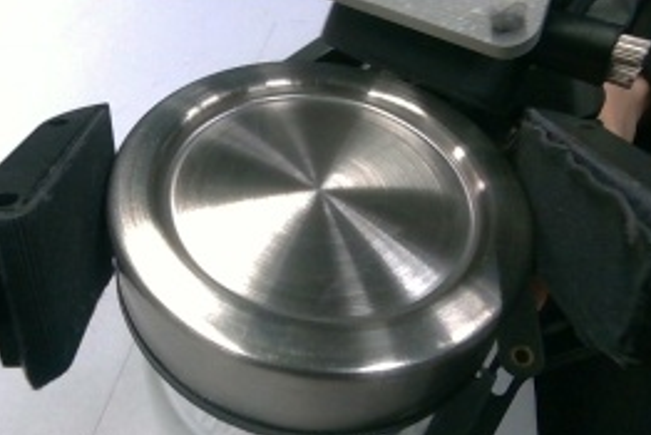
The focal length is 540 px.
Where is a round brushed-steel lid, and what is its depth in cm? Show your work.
Pixel: (319, 219)
Edge pixels: (118, 249), (528, 249)
Size in pixels = 528 − 118 = 410 px
Physical size ≈ 6.5 cm
Distance = focal length × physical size ÷ size in pixels = 540 × 6.5 ÷ 410 = 8.6 cm
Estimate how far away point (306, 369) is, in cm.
7.2
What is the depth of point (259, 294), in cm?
7.9
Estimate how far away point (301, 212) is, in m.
0.09
